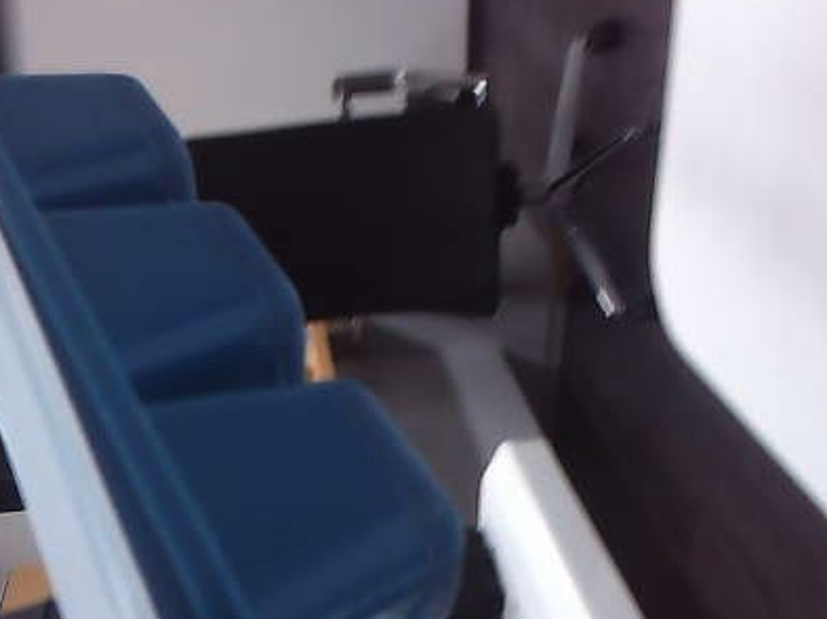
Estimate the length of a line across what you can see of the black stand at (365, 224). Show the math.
Real size: about 37.8 cm
Opposite edges: (342, 115), (385, 313)
Apparent size = sqrt((385 - 342)^2 + (313 - 115)^2) = 203 px
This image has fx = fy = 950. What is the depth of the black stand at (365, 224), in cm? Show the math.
Depth = focal length * real size / apparent size = 950 * 37.8 / 203 = 176.9 cm
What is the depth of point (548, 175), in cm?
205.1
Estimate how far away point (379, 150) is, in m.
1.676
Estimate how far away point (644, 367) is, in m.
1.901
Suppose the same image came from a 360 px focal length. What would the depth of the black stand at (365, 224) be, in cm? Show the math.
Depth = focal length * real size / apparent size = 360 * 37.8 / 203 = 67.0 cm
